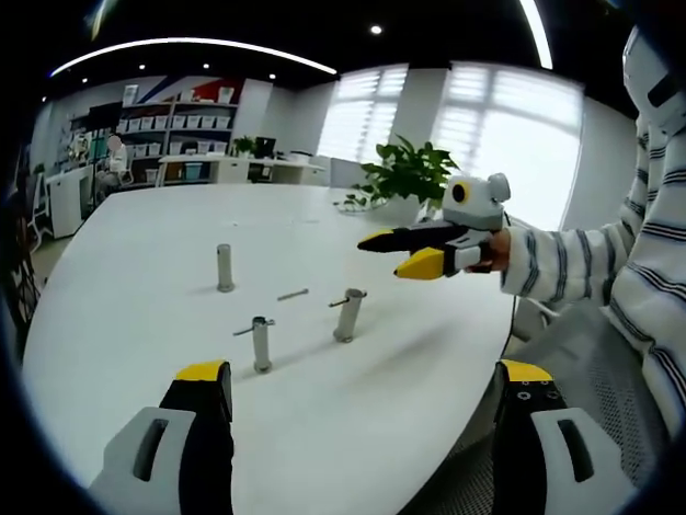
Measured from the camera, pixel (430,284) is 45.6 cm away.
Looking through the camera, pixel (494,331) is about 33.2 cm away.
Depth-wise, of pixel (426,439) and the potted plant at (410,172), the nearer is pixel (426,439).
Between the potted plant at (410,172) and pixel (390,344), the distance is 72.5 cm.
